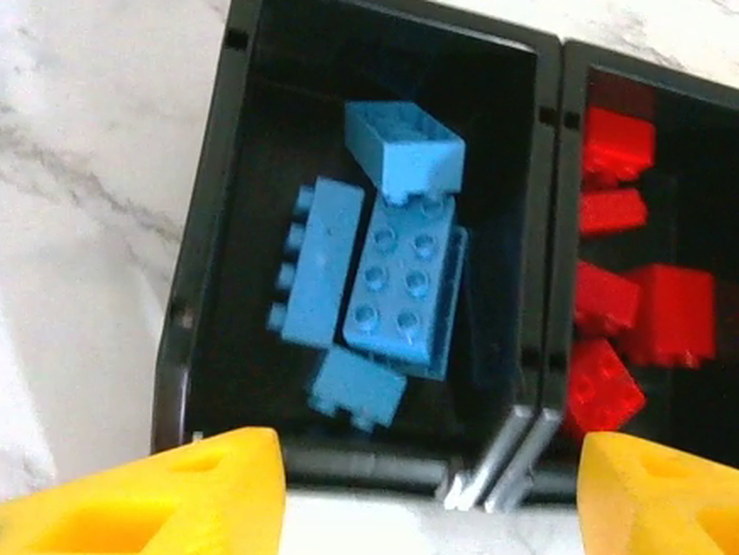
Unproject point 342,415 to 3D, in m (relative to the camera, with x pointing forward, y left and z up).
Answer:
(0.270, 0.010, -0.055)

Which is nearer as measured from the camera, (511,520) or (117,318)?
(117,318)

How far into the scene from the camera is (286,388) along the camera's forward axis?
0.28 metres

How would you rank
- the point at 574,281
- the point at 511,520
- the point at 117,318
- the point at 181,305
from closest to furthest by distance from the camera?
the point at 181,305, the point at 574,281, the point at 117,318, the point at 511,520

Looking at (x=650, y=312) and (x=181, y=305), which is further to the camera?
(x=650, y=312)

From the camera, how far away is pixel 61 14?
284 millimetres

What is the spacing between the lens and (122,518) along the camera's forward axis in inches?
2.96

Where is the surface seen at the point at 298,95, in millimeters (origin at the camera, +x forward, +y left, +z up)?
(296, 31, 81)

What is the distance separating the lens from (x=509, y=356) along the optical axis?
8.82 inches

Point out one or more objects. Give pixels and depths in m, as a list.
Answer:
- blue bin (342, 457): 0.237 m

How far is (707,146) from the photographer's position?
294 millimetres

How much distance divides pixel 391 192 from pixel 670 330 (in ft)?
0.47

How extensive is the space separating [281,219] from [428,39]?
0.320ft

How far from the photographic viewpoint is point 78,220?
0.892 feet

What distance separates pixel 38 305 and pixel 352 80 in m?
0.15

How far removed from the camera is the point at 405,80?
27.4cm

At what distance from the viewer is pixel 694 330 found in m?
0.29

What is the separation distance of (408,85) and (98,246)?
142mm
